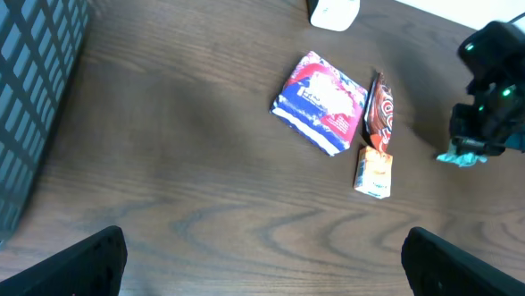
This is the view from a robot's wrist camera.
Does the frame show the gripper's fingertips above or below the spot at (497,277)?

above

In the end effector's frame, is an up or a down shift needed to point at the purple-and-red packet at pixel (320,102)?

down

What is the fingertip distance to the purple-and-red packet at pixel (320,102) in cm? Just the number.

37.6

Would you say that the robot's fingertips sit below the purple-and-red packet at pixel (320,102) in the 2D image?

yes

